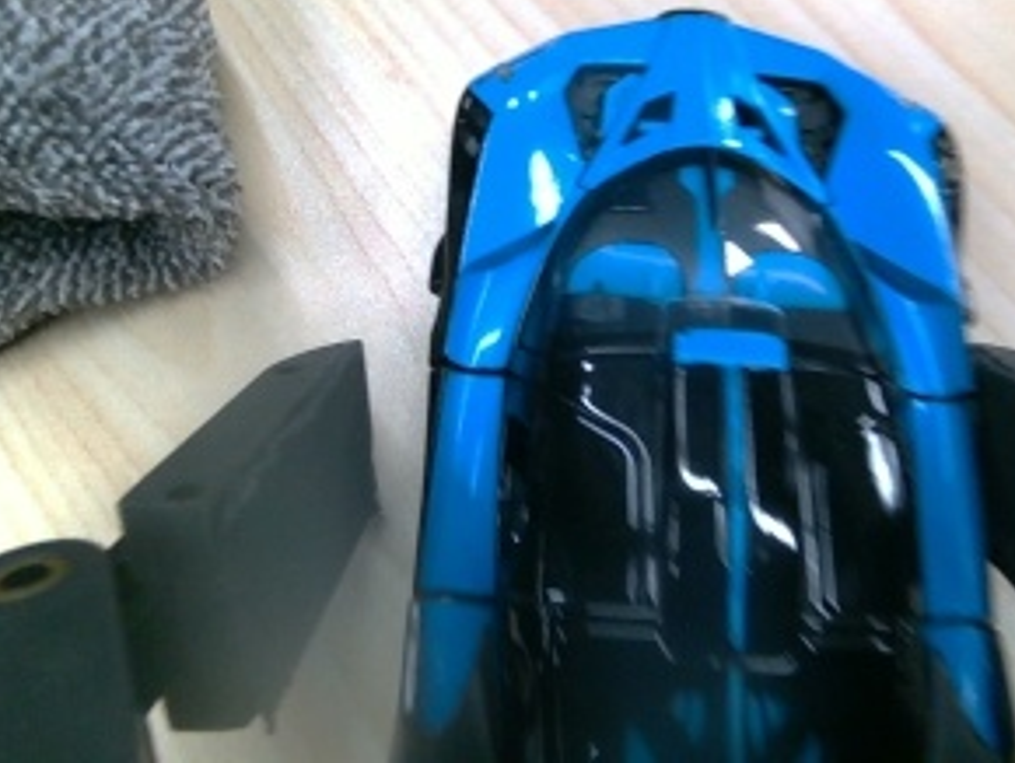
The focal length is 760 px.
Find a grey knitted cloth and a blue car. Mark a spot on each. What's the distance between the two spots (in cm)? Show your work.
Grey knitted cloth: pixel (47, 190), depth ≈ 9.1 cm
Blue car: pixel (701, 575), depth ≈ 6.9 cm
Gap across the image ≈ 8.5 cm
Depth gap = 9.1 - 6.9 = 2.2 cm
Distance = √(gap across the image² + depth gap²) = √(8.5² + 2.2²) = 8.8 cm
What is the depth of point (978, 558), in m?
0.072
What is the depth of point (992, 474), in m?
0.080
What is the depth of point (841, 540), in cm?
7.1
